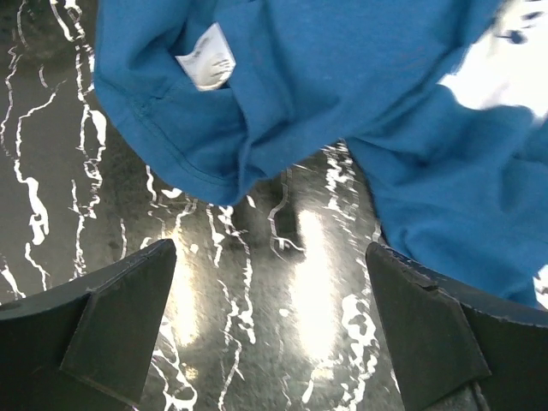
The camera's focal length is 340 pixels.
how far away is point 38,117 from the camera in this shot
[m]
0.258m
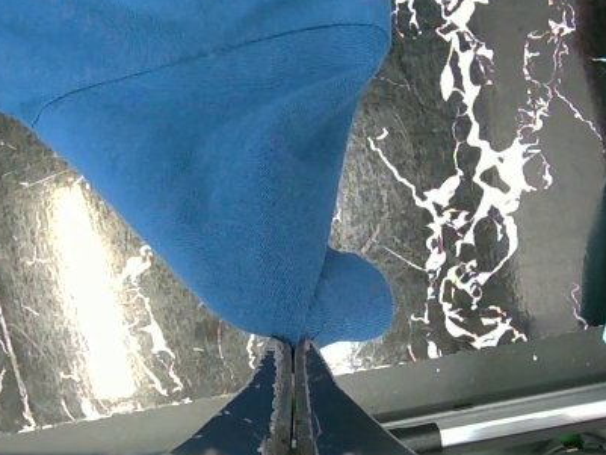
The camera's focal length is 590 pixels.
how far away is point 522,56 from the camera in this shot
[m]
0.298m
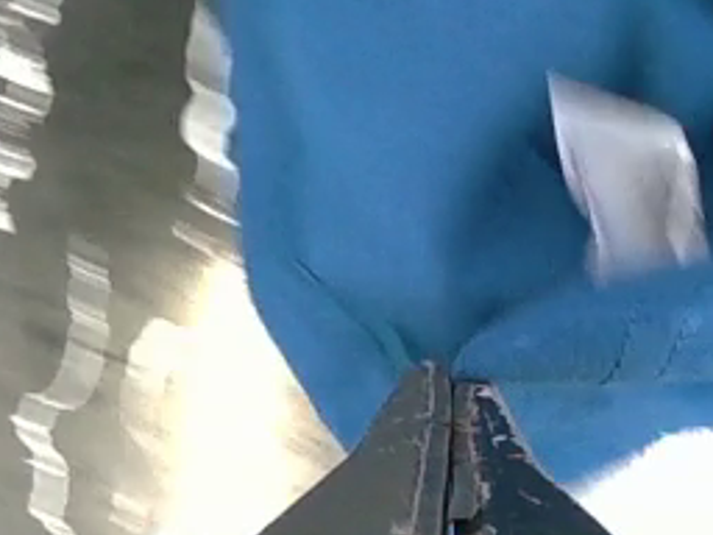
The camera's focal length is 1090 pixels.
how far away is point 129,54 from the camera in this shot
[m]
0.236m
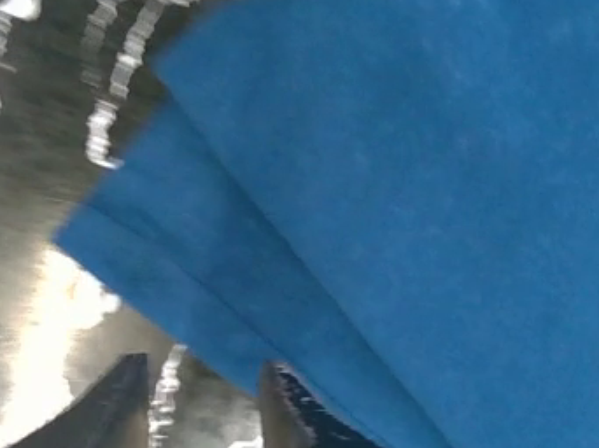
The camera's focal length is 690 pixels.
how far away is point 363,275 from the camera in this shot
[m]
0.192m
